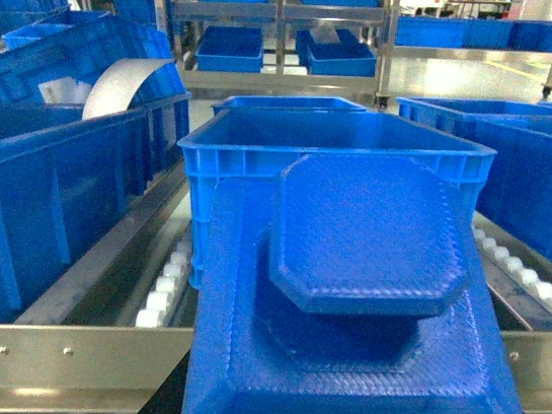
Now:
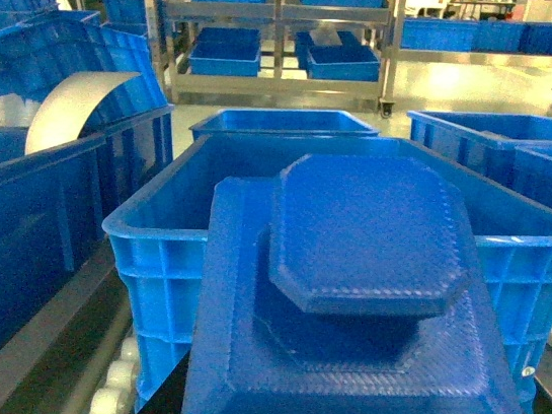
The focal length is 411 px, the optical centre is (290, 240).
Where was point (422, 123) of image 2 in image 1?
[408, 106]
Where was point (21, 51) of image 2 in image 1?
[78, 42]
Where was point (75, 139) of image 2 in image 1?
[124, 109]
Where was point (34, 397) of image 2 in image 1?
[115, 279]
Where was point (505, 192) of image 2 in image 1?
[449, 136]
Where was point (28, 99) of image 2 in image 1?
[81, 82]
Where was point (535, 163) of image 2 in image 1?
[489, 129]
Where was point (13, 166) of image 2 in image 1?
[92, 122]
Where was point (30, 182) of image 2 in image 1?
[100, 136]
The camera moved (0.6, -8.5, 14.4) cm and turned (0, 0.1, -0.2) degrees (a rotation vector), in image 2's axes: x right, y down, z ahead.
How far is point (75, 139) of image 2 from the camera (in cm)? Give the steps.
In image 1: (124, 109)
Lens distortion: small
Without the rotation = (124, 109) rotated by (0, -0.1, 0.2) degrees = (124, 108)
Shift in x = 124 − 75 = 49 px
Pixels from centre = 124 − 290 = -166 px
Depth = (focal length × move right − pixels from centre × move ahead) ÷ shift = (411 × 0.6 − (-166) × 14.4) ÷ 49 = (246.6 − (-2390.4)) ÷ 49 = 2637 ÷ 49 = 53.8 cm
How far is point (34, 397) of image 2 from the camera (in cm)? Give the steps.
In image 1: (115, 279)
Lens distortion: small
Without the rotation = (115, 279) rotated by (0, -0.1, 0.2) degrees = (114, 278)
Shift in y = 278 − 397 = -119 px
Pixels from centre = 278 − 240 = 38 px
Depth = (focal length × move down − pixels from centre × move ahead) ÷ shift = (411 × (-8.5) − 38 × 14.4) ÷ (-119) = (-3493.5 − 547.2) ÷ (-119) = -4040.7 ÷ (-119) = 34.0 cm
